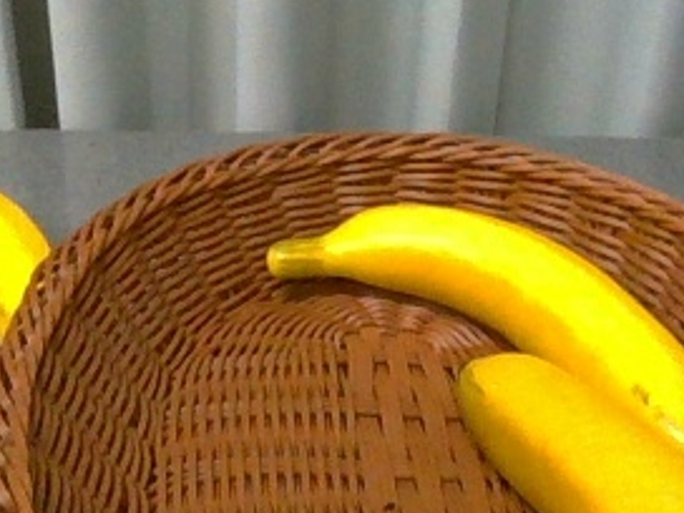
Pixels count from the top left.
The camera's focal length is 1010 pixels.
Input: Roughly how far is the point at 655,280 from the point at 380,64 in the actual scene? A rough figure will do.
Output: 0.32 meters.
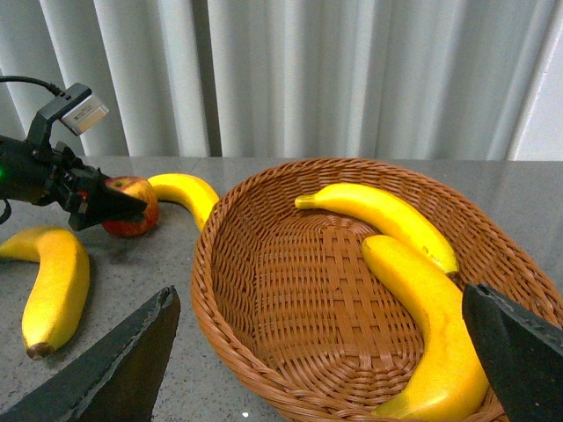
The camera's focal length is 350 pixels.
Input: Roughly how far is the point at 418,297 from the point at 175,94 in the actual scene? A rough figure will do.
Output: 0.53 meters.
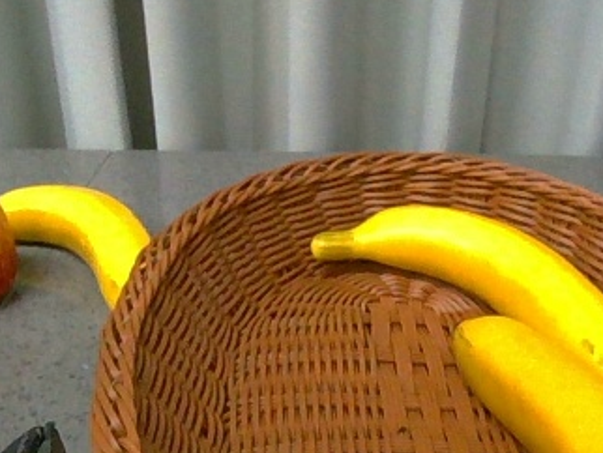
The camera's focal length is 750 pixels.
Input: Roughly how far is the point at 294,365 from the point at 478,180 in the actual scene? A rough figure will do.
Output: 0.16 meters.
